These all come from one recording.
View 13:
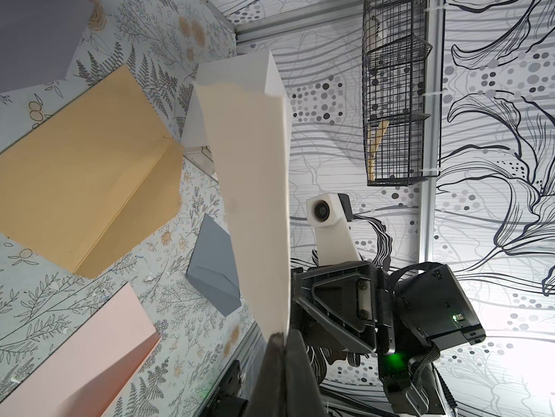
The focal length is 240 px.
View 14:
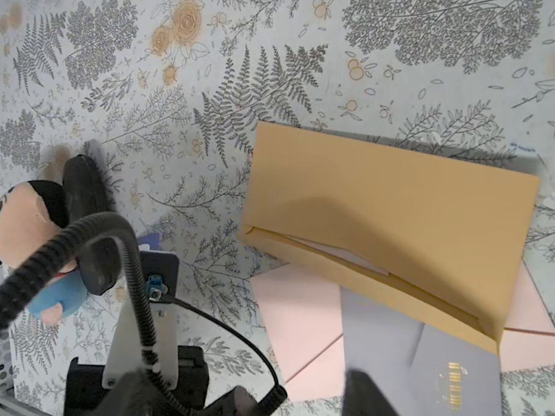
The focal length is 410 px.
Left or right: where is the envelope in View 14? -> right
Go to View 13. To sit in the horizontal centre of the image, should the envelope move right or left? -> right
